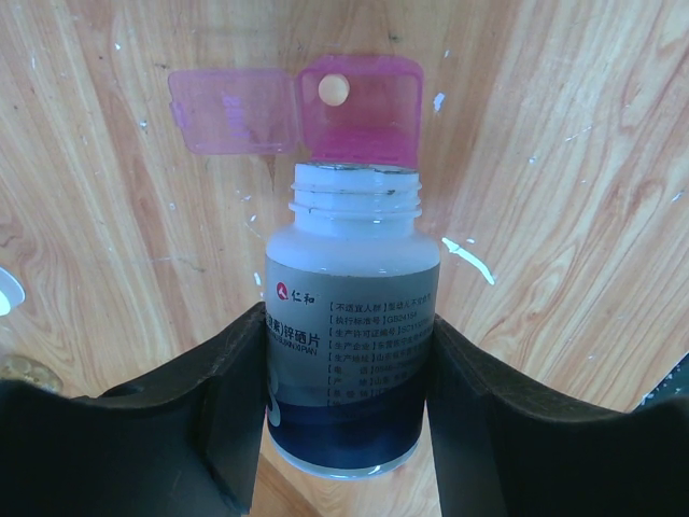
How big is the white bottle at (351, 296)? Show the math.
Actual size ≈ 8.4 cm
Endpoints: (343, 478), (357, 164)
Size in the image = √((357 − 343)² + (478 − 164)²) = 314 px
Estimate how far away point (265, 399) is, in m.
0.127
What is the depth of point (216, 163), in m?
0.179
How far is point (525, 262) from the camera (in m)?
0.180
